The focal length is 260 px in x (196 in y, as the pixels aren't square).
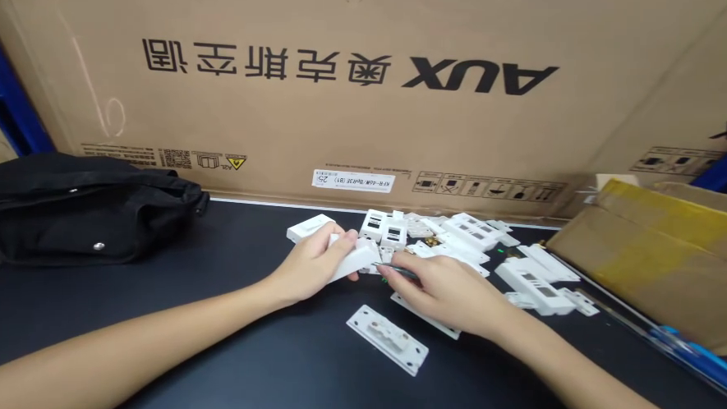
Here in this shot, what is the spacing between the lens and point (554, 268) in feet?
1.615

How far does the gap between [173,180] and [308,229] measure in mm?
210

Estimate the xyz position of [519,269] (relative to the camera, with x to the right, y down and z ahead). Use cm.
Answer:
(20.2, 11.1, 44.3)

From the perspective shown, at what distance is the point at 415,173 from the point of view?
482 millimetres

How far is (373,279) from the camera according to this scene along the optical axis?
384mm

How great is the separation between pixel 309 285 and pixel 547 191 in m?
0.485

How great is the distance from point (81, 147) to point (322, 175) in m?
0.437

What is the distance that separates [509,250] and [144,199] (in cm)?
56.1

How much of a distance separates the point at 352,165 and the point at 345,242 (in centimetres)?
20.9

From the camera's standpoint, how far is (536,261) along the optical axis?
499mm

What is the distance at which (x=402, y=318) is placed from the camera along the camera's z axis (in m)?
0.351

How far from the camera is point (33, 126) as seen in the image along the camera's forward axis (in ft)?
0.983

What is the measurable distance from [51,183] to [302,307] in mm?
363

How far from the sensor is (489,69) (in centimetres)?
36.9

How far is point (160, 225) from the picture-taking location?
29.5cm

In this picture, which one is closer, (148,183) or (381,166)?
(148,183)

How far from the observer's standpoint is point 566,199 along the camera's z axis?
0.580 m

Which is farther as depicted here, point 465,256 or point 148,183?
point 465,256

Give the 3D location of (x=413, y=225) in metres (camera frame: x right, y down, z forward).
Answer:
(0.082, 0.046, 0.510)

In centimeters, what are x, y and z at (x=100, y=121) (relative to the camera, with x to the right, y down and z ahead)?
(-42.6, -17.5, 32.2)
